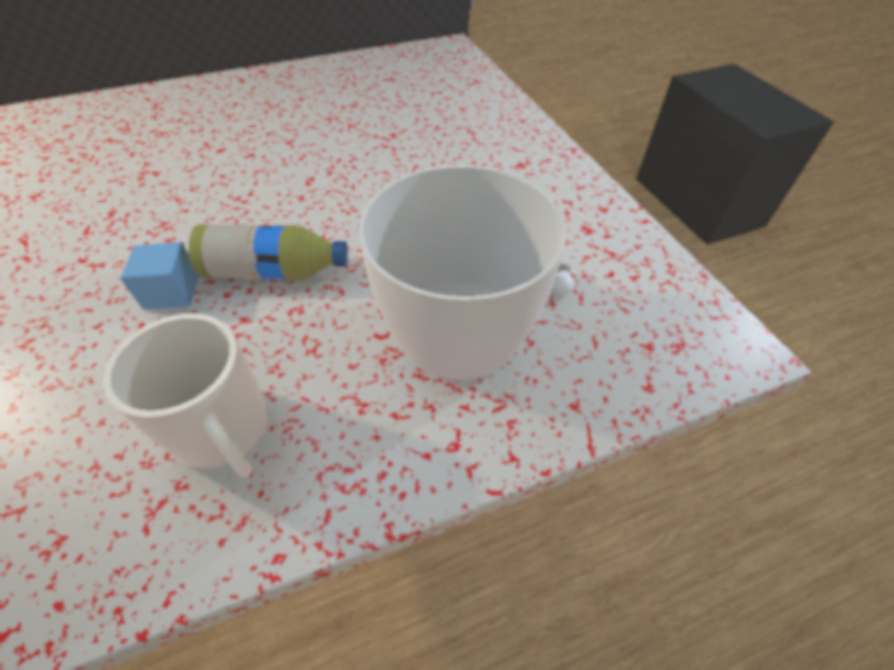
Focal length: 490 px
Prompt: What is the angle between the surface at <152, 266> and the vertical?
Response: around 89 deg

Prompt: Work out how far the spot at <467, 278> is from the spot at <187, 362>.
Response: around 11.9 inches

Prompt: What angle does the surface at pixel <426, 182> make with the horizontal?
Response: around 88 deg

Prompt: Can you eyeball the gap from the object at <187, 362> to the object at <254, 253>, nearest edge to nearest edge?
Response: around 5.1 inches

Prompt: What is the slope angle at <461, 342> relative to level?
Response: around 83 deg

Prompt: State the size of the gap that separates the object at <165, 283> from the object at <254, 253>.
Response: around 0.4 inches

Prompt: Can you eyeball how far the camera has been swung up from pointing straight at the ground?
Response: around 38 deg

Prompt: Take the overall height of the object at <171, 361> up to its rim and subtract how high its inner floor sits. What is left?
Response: around 3.9 inches

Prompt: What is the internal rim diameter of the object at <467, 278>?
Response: around 6.7 inches

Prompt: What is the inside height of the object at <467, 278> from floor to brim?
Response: around 5.4 inches

